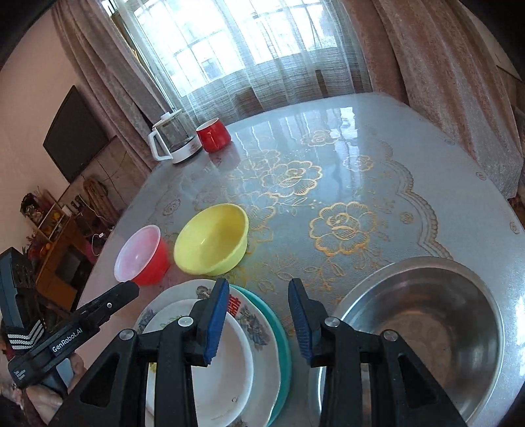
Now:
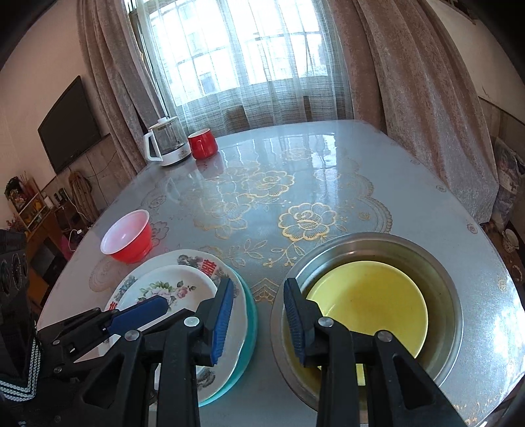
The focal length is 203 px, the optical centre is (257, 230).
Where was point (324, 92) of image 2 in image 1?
[336, 64]
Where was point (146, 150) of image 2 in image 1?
[153, 150]
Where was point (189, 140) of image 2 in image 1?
[198, 133]
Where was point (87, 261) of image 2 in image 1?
[106, 279]
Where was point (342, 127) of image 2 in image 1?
[363, 101]
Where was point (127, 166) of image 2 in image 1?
[139, 164]
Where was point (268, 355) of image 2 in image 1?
[303, 395]
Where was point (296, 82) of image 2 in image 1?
[305, 56]
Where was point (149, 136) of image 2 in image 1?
[154, 135]
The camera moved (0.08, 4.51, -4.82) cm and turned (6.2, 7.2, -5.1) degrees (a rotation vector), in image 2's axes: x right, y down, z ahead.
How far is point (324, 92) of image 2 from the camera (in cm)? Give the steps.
Match in image 1: (336, 64)
Lens distortion: too large to triangulate
Estimated depth ≈ 81.9 cm
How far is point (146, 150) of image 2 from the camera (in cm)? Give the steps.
Match in image 1: (153, 150)
Lens distortion: too large to triangulate
Estimated depth ≈ 57.9 cm
